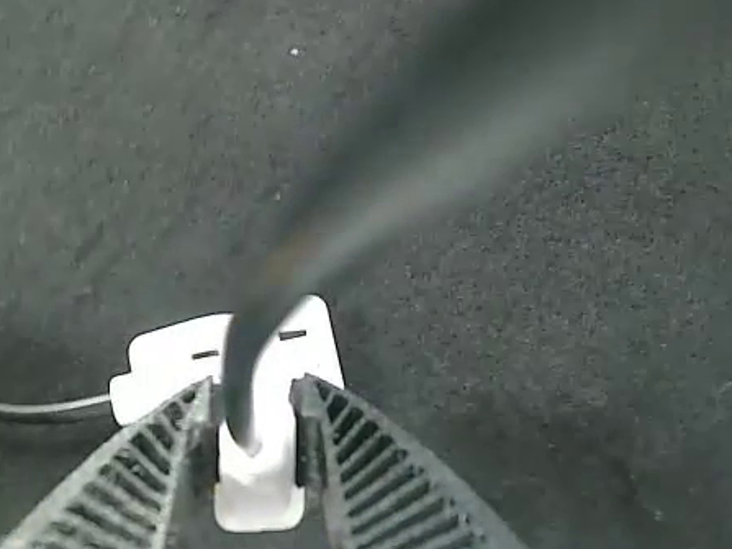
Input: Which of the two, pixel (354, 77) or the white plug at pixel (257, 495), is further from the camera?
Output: pixel (354, 77)
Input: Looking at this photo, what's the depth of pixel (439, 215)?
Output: roughly 8.0 in
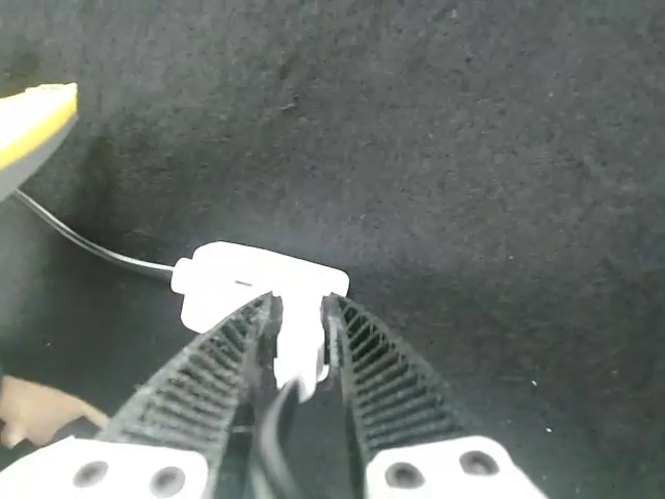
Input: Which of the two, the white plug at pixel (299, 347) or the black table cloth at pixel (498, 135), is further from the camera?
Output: the black table cloth
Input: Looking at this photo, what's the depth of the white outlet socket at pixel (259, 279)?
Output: roughly 5.8 in
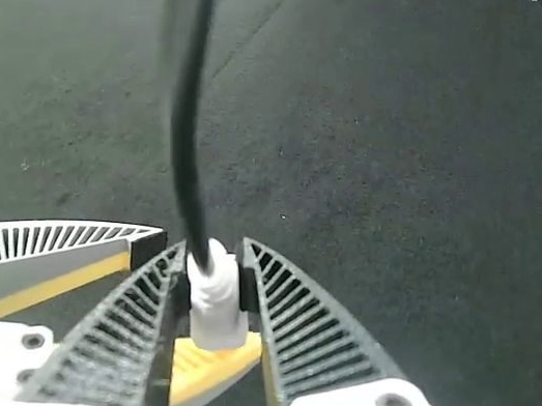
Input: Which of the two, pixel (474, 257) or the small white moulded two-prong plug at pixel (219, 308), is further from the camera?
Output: pixel (474, 257)
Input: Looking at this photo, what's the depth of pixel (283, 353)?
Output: roughly 3.6 in
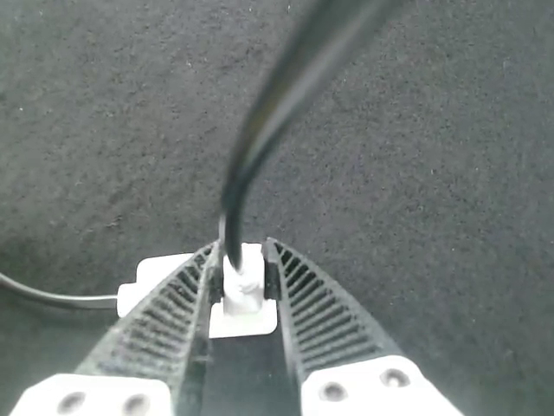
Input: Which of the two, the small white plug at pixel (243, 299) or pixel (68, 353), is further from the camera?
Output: pixel (68, 353)
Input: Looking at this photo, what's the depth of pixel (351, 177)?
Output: roughly 6.8 in
